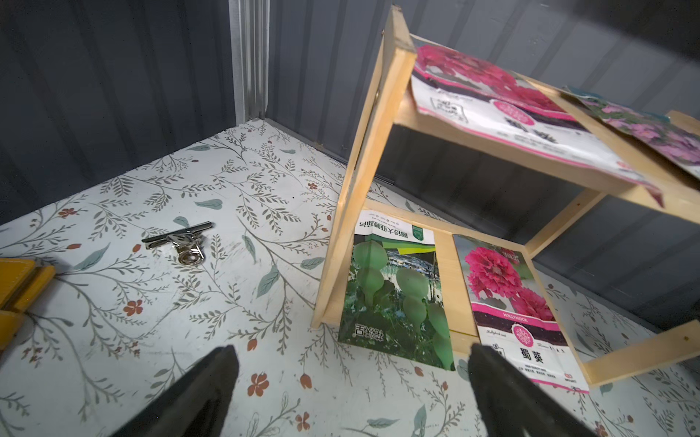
### Which one is more distant from the lens: the red-flower seed bag at pixel 509,304 or the metal clip at pixel 180,244?
Of the pair the red-flower seed bag at pixel 509,304 and the metal clip at pixel 180,244, the one farther out is the red-flower seed bag.

### which one closer to camera, the point at 84,420 or the point at 357,98?
In the comparison between the point at 84,420 and the point at 357,98, the closer to the camera is the point at 84,420.

### Where along the depth axis is the green-leaf seed bag at pixel 394,300, counting from the camera? Use inches.
The camera is separated from the green-leaf seed bag at pixel 394,300 by 10.2 in.

### Distance from camera: which is greater, the point at 221,56 or the point at 349,349?
Comparing the point at 349,349 and the point at 221,56, the more distant object is the point at 221,56.

### how far the red-flower seed bag at pixel 509,304 from the point at 211,50
Use inches.
The distance separating the red-flower seed bag at pixel 509,304 and the point at 211,50 is roughly 21.7 in.

### Depth of the point at 350,396 from the viewer? Use inches.
The point at 350,396 is at a depth of 8.5 in.

### depth check: the point at 211,50 vs the point at 91,210, which is farther
For the point at 211,50 versus the point at 91,210, the deeper object is the point at 211,50.

